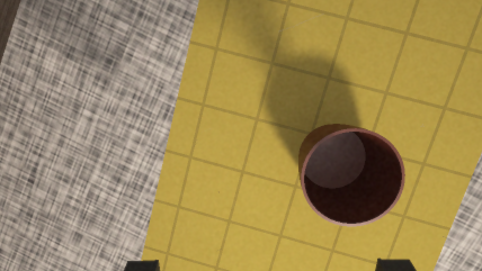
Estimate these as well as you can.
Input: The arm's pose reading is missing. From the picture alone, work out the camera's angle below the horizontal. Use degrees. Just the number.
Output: 81
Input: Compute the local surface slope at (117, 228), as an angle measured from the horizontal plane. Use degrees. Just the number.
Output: 0
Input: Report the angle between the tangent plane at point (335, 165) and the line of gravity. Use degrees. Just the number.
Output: 90
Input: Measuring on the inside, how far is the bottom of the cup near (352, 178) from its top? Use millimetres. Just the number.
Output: 55
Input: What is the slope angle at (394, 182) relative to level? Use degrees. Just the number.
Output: 89
